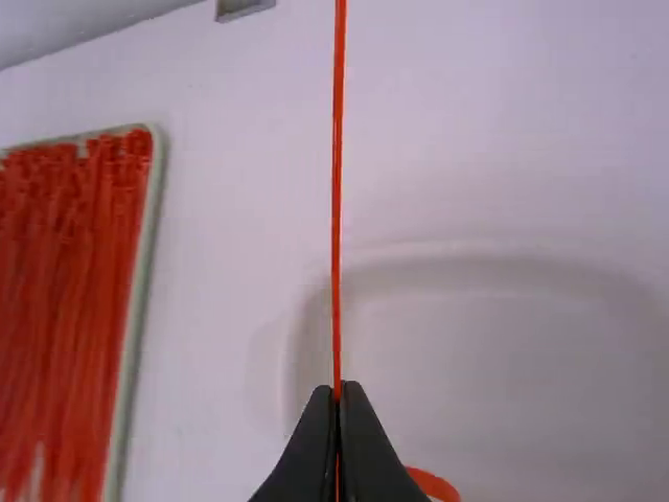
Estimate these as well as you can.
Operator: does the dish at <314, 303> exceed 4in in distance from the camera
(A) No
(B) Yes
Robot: B
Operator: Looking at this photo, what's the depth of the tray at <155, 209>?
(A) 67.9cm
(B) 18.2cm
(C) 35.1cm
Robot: C
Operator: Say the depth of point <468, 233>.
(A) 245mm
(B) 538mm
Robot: A
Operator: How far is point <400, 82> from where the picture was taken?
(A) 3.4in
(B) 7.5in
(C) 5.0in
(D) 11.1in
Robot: D
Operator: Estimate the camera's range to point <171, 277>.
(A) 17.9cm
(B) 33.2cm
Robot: B
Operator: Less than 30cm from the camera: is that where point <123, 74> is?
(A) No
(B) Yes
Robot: A
